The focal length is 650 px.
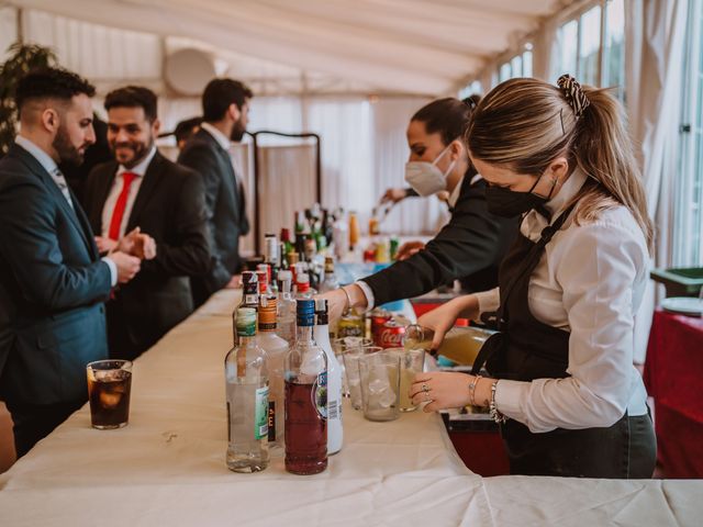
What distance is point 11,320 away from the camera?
6.35 feet

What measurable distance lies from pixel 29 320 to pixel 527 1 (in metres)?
4.32

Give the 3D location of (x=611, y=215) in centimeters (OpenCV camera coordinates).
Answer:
(48, -9, 121)

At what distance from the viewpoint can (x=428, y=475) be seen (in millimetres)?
1176

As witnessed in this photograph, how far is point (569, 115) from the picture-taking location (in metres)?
1.28

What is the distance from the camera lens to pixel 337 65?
30.6ft

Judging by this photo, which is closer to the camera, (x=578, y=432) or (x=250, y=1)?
(x=578, y=432)

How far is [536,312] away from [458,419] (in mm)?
693

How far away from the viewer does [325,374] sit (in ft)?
3.73

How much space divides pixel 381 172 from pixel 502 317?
9.80 meters

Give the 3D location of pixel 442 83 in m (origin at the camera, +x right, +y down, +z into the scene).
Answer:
(1.36, -2.70, 9.76)

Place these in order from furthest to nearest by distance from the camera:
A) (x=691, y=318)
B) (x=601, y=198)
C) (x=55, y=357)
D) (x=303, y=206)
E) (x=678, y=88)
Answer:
(x=303, y=206) > (x=678, y=88) > (x=691, y=318) > (x=55, y=357) > (x=601, y=198)

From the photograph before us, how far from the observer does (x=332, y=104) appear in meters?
11.0

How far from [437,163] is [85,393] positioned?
1.43m

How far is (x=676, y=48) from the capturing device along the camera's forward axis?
372 cm

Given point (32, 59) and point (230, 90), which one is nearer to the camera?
point (230, 90)

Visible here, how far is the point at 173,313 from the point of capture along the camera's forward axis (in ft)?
9.46

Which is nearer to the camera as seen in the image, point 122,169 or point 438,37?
point 122,169

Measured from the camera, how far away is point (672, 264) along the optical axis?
3.97m

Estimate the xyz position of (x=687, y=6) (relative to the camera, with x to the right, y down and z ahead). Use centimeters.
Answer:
(192, -147, 371)

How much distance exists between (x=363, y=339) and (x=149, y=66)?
10.4m

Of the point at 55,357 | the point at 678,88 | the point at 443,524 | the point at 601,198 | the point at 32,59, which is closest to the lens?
the point at 443,524

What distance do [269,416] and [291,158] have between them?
5.92 m
